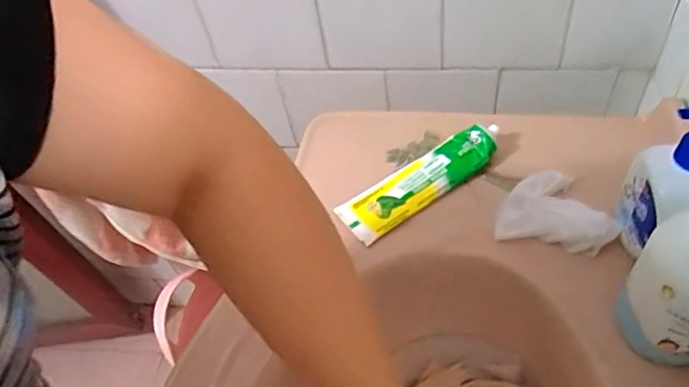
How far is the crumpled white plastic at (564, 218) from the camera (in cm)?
53.3
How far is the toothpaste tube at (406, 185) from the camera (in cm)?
56.6
